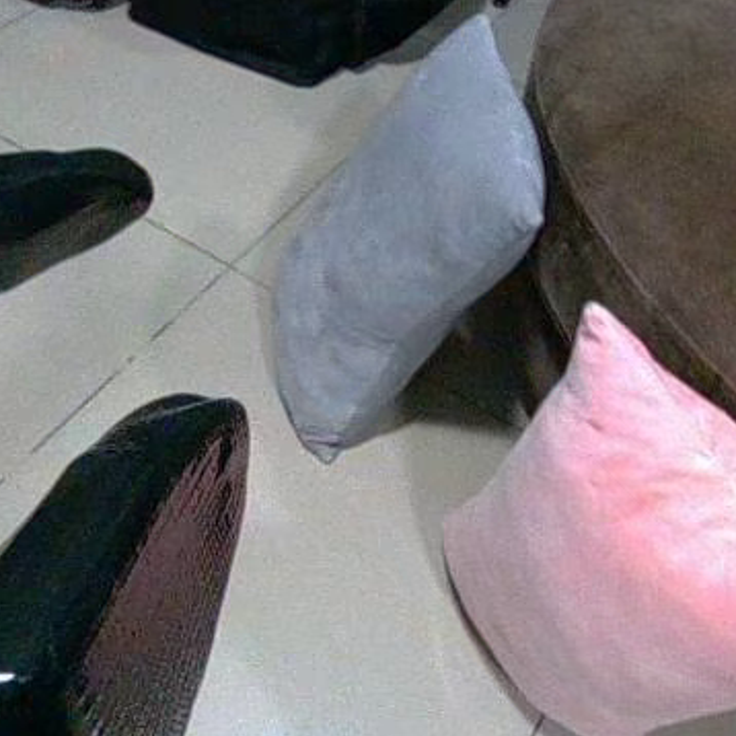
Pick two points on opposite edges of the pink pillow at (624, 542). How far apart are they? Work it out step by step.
Physical span ≈ 23.7 cm
Edge pixels: (551, 390), (708, 714)
Span in the image = √((708 - 551)² + (714 - 390)²) = 360 px
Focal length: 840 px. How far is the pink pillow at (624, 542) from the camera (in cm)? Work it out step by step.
Distance = focal length × physical span / span in the image = 840 × 23.7 / 360 = 55.3 cm
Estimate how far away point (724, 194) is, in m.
0.614
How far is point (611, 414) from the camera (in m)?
0.526
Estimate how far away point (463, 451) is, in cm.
90.8
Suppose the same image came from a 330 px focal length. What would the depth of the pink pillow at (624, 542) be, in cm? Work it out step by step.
Distance = focal length × physical span / span in the image = 330 × 23.7 / 360 = 21.7 cm
